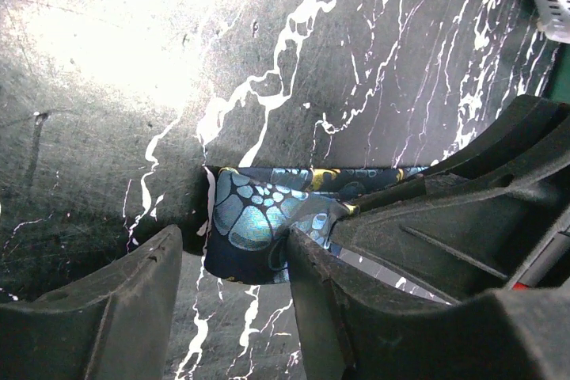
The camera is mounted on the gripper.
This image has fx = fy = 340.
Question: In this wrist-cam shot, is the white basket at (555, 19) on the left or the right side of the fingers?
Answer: right

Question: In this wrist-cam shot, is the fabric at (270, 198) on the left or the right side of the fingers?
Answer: right

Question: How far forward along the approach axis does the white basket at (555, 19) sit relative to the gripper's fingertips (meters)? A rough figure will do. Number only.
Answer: 0.23

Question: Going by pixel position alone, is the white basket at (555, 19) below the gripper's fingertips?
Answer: no

